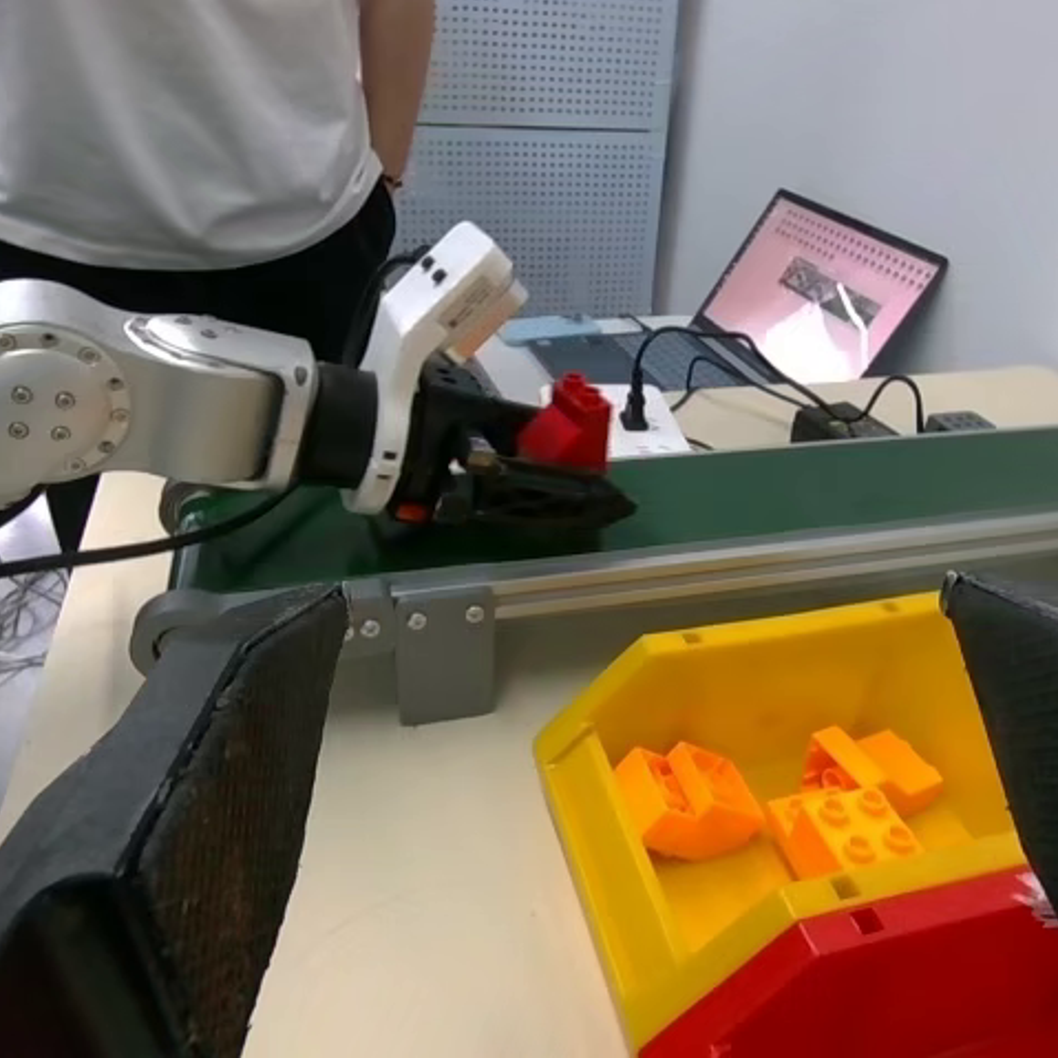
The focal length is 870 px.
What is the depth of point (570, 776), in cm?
31.4
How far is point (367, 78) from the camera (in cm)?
88.4
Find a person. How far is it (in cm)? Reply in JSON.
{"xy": [175, 131], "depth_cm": 79.3}
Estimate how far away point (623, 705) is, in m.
0.32
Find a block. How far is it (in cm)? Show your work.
Position in the image: (573, 414)
Edges: (534, 415), (608, 428)
Size in the image = √((608 − 534)² + (428 − 415)²) = 75 px
Actual size ≈ 3.2 cm
Distance = focal length × actual size ÷ size in the image = 870 × 3.2 ÷ 75 = 37.1 cm
